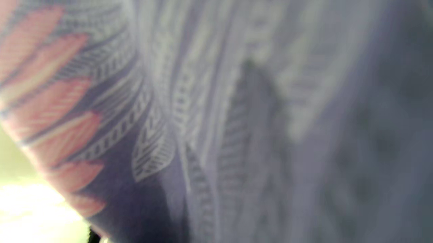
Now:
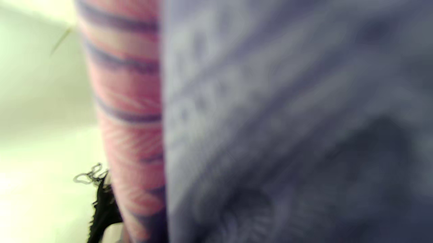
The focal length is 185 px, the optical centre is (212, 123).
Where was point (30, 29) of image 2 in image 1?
out of view
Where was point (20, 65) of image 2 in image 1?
out of view
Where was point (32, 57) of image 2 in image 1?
out of view
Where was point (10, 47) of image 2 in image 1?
out of view
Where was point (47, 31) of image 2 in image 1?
out of view
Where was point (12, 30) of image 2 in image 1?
out of view
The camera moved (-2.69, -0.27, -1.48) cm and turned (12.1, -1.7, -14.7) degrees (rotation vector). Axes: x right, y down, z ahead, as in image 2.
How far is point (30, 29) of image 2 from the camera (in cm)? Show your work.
Match in image 1: out of view, so can't triangulate
Depth by eye ≈ 44.4 cm
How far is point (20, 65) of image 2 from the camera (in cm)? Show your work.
Match in image 1: out of view, so can't triangulate
Depth by eye ≈ 44.3 cm
